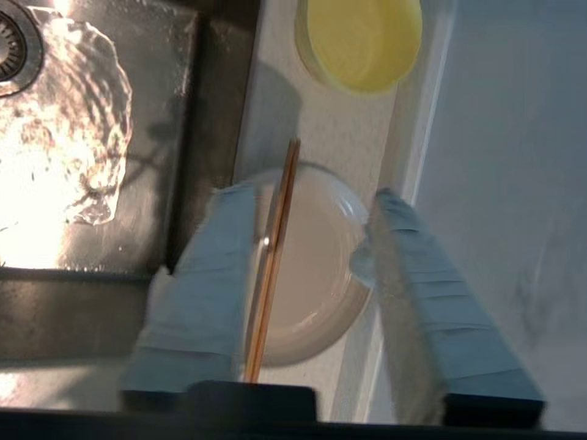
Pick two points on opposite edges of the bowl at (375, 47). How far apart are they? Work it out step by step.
Actual size ≈ 11.7 cm
Edge pixels: (297, 47), (419, 47)
Size in the image = 419 - 297 = 122 px
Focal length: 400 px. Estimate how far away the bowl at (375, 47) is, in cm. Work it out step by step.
Distance from the camera = focal length · actual size / size in the image = 400 · 11.7 / 122 = 38.4 cm
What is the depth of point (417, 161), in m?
0.405
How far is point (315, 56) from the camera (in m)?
0.352
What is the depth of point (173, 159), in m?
0.559
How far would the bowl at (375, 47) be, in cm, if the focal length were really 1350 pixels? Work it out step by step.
Distance from the camera = focal length · actual size / size in the image = 1350 · 11.7 / 122 = 129.5 cm
